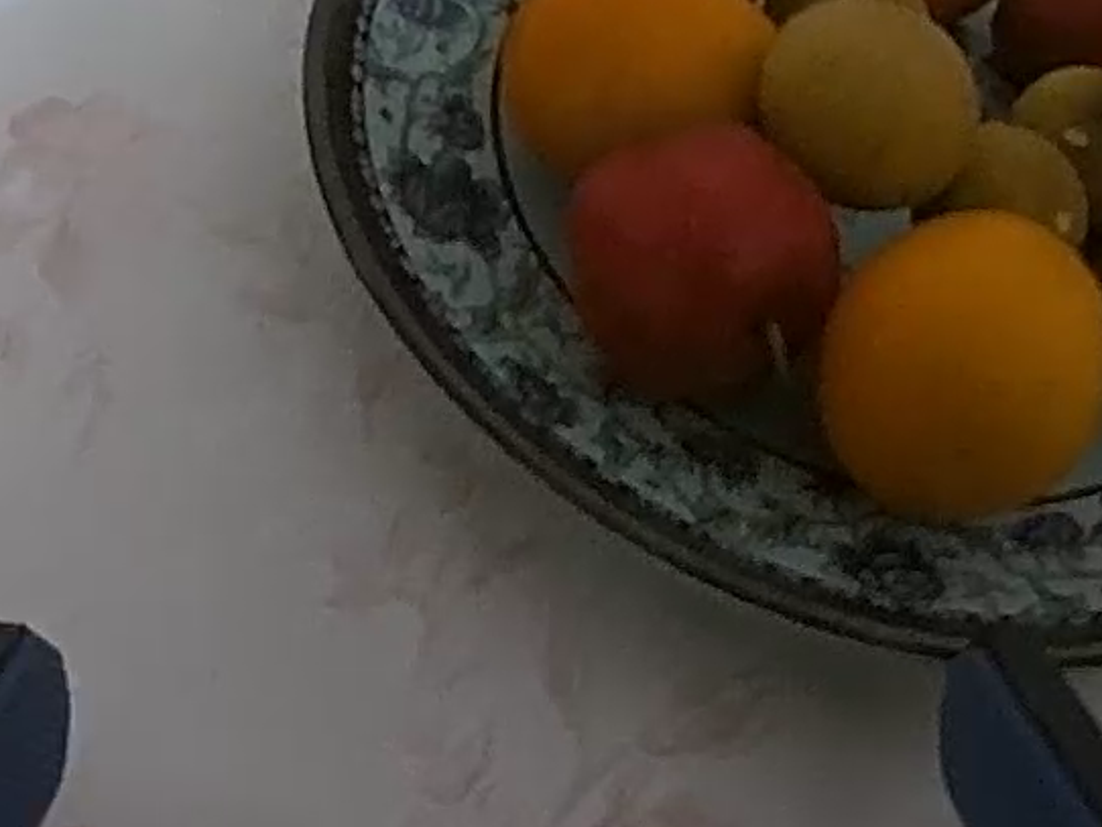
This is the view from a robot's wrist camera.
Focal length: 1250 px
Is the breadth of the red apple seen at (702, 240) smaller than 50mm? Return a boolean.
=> true
